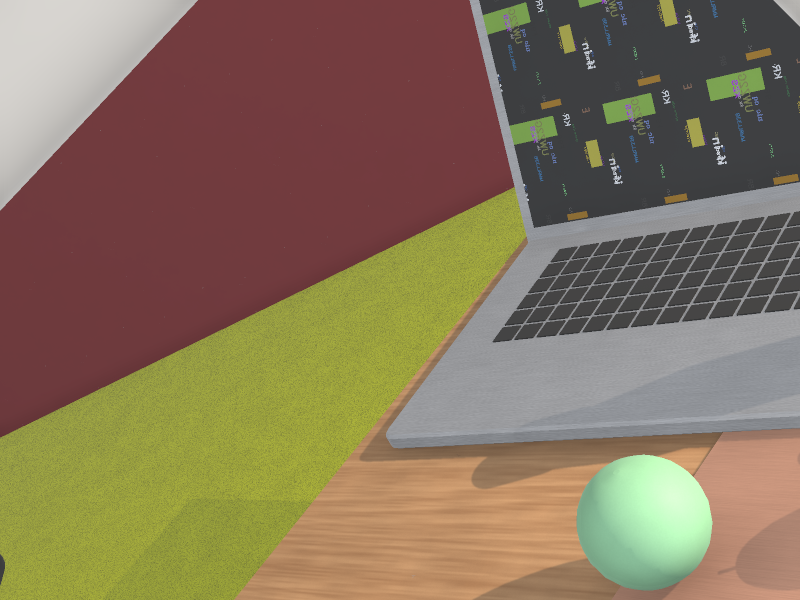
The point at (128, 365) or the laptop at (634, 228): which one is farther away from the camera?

The point at (128, 365), by depth.

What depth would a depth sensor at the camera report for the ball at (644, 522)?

Roughly 69.8 centimeters from the viewpoint.

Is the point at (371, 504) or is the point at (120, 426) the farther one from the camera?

Farther: the point at (120, 426)

